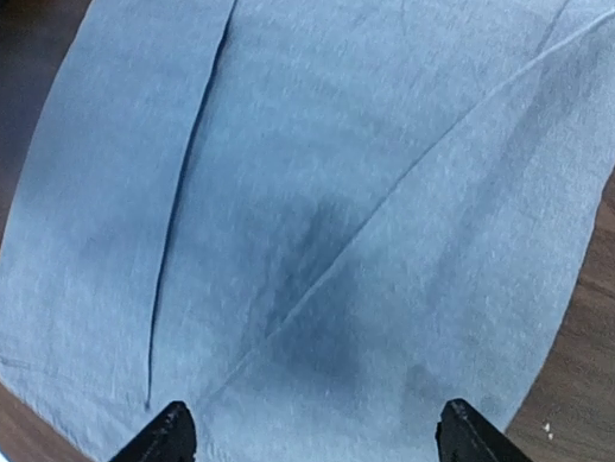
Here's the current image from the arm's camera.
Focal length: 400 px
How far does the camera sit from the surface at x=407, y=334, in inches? Depth: 5.5 in.
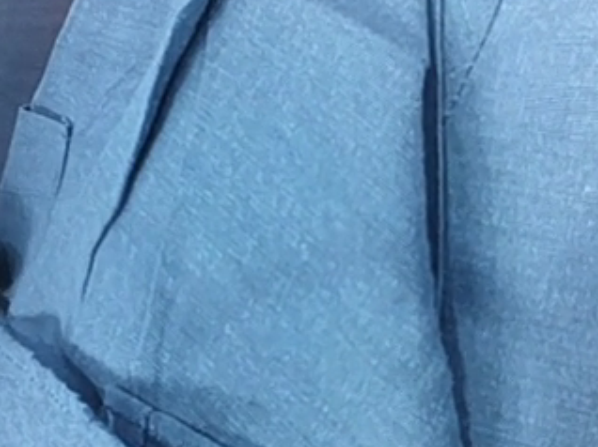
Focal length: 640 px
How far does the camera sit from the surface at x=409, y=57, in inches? Depth: 4.1 in.
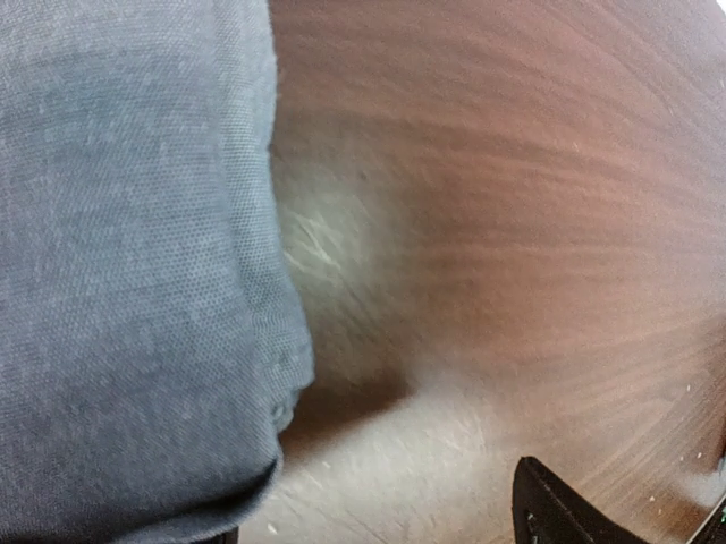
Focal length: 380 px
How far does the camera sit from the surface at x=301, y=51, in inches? Depth: 3.6 in.
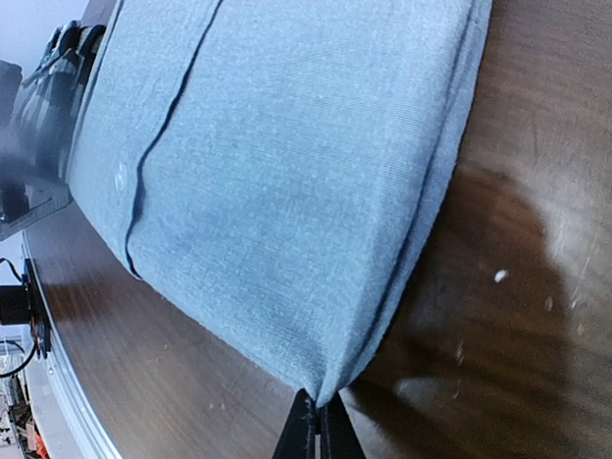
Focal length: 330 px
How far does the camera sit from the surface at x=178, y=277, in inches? Depth: 4.8 in.
